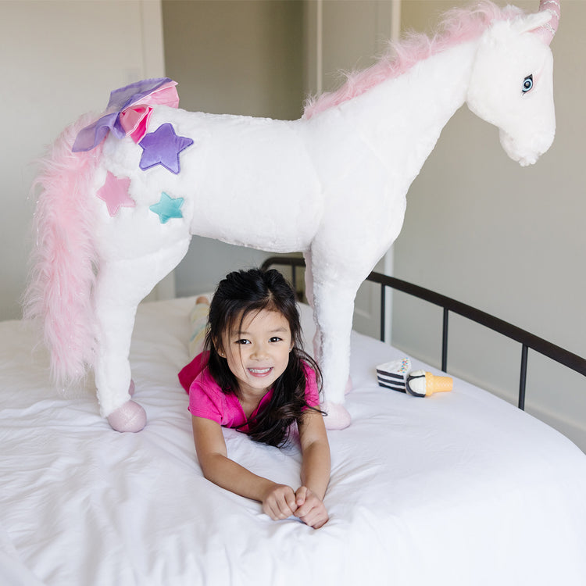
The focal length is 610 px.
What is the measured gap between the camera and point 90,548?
783mm

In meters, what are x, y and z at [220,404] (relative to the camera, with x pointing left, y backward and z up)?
(0.12, -1.06, -0.19)

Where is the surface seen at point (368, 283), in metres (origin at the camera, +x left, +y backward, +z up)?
(-0.32, -2.61, 0.04)

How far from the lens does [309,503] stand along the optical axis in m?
0.84

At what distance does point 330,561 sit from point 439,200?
177 centimetres

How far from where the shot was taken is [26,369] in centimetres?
139

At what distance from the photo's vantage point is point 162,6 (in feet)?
10.5

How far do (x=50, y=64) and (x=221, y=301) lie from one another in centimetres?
179

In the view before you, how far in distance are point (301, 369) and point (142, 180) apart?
1.39 ft

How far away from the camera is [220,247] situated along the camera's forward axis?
3.62 meters

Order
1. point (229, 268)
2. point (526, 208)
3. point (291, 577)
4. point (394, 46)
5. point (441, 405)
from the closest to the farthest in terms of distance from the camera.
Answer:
point (291, 577) → point (394, 46) → point (441, 405) → point (526, 208) → point (229, 268)

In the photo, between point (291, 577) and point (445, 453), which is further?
point (445, 453)

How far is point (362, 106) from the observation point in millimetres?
986

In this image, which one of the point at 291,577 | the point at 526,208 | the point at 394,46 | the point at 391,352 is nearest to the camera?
the point at 291,577

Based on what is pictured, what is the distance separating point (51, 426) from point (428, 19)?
1857 millimetres

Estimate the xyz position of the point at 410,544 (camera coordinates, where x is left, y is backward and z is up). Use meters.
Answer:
(-0.16, -0.84, -0.34)

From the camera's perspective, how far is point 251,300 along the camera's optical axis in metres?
1.02

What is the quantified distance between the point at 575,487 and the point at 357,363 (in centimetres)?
53

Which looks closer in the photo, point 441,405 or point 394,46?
point 394,46

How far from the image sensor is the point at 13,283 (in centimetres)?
243

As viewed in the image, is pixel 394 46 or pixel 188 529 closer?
pixel 188 529

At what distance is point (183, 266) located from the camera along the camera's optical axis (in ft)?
11.6

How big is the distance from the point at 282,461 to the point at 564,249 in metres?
1.26
